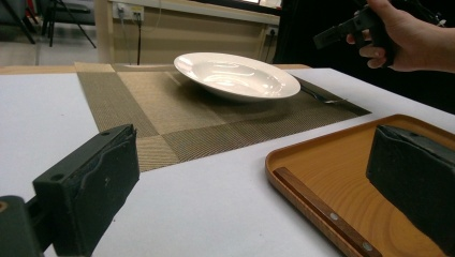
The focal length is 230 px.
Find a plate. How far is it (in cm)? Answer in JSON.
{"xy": [239, 77], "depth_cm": 45.2}
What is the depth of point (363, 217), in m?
0.20
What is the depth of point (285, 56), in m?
1.70
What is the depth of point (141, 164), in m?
0.21
